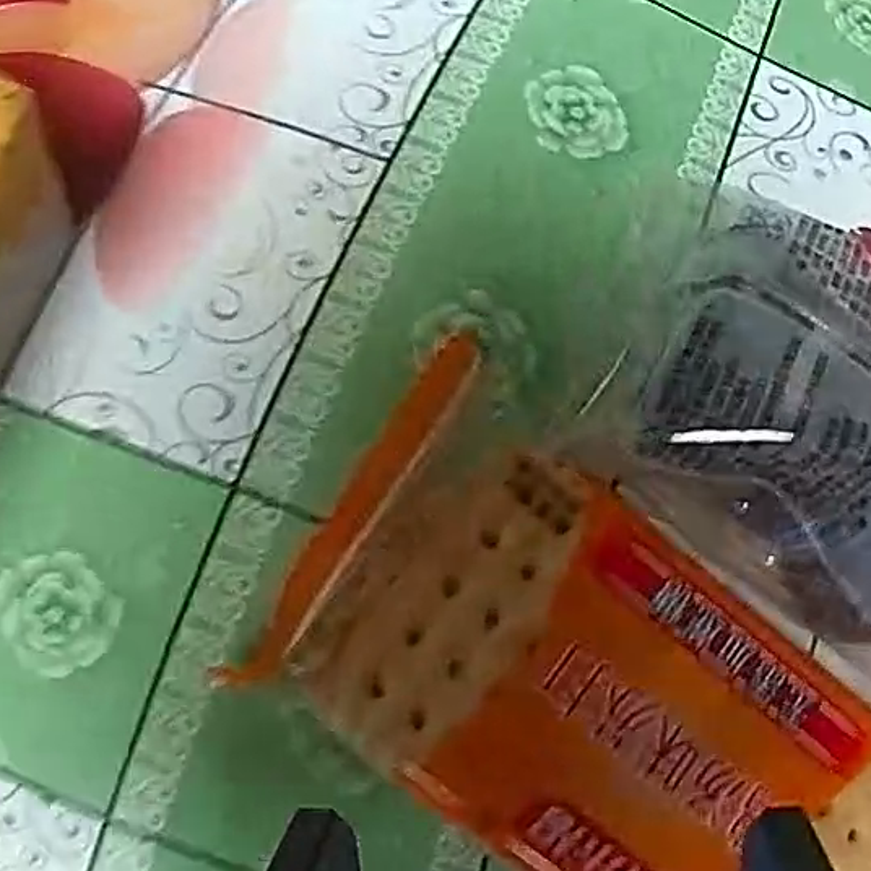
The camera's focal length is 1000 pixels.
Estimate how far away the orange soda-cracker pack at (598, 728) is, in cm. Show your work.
Real span ≈ 5.2 cm
Opposite edges: (507, 859), (709, 572)
Span in the image = sqrt((709 - 507)^2 + (859 - 572)^2) = 351 px
Distance = focal length * real span / span in the image = 1000 * 5.2 / 351 = 14.8 cm
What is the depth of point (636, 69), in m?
0.184
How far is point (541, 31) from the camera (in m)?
0.180
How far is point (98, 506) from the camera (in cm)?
14.8
